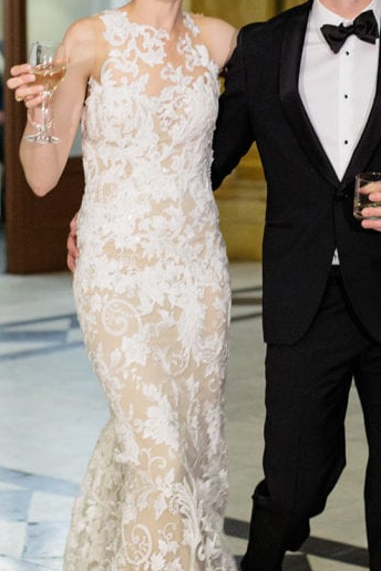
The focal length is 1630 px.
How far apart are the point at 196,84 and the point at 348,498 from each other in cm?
229

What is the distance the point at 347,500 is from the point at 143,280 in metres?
2.17

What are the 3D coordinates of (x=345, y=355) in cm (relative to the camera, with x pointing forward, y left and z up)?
(317, -30, -14)

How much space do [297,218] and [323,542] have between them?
5.83 ft

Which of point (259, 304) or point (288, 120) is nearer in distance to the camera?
point (288, 120)

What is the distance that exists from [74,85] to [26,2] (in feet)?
25.8

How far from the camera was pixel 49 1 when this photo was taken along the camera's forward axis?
36.5 feet

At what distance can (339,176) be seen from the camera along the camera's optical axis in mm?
3146

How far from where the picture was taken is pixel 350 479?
5484 millimetres

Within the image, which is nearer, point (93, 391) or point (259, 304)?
point (93, 391)

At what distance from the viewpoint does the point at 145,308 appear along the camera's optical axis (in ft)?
10.6

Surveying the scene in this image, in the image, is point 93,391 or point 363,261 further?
point 93,391

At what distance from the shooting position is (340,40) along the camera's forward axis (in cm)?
311

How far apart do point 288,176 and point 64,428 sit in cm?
325

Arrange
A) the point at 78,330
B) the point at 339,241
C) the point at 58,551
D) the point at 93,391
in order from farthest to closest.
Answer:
the point at 78,330
the point at 93,391
the point at 58,551
the point at 339,241

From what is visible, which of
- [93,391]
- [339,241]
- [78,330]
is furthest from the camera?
[78,330]

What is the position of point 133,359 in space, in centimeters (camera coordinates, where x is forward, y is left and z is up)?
(319, 11, -14)

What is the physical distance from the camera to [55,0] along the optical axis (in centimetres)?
1115

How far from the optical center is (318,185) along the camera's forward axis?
3153 mm

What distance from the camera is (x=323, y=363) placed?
3.17 meters

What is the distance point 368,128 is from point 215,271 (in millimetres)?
443

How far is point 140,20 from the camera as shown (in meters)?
3.27

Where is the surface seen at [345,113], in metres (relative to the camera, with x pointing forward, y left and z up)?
(3.14, -0.30, 0.33)
